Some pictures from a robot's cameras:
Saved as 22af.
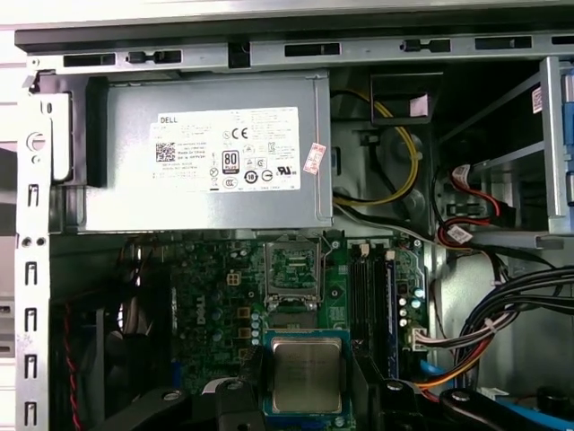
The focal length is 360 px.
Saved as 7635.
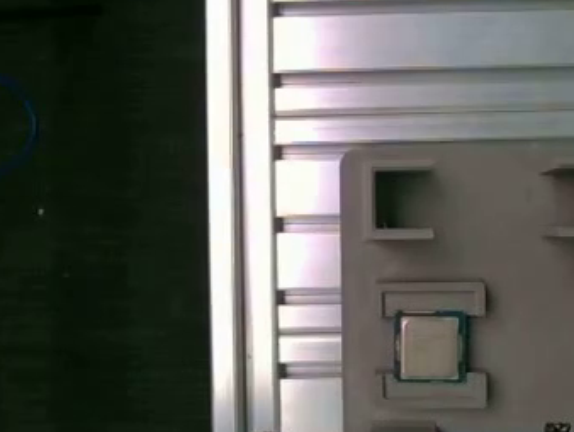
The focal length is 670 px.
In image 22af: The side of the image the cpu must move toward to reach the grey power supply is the left.
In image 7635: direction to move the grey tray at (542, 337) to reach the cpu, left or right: left
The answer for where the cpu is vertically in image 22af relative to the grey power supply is down.
